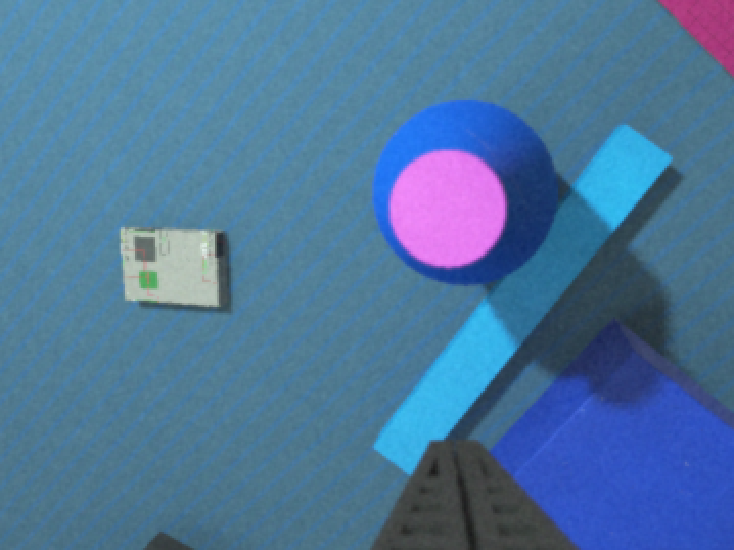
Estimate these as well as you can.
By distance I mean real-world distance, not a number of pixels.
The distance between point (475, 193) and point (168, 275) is 253 mm.
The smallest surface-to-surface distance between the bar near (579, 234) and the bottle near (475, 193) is 9 mm.
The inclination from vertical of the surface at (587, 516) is 90 degrees.
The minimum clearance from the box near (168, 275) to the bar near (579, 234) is 122 mm.
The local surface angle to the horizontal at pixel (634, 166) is 0 degrees.
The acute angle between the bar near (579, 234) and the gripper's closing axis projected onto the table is 55 degrees.
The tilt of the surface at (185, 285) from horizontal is 0 degrees.
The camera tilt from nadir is 19 degrees.
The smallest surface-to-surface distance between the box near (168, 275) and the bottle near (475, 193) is 123 mm.
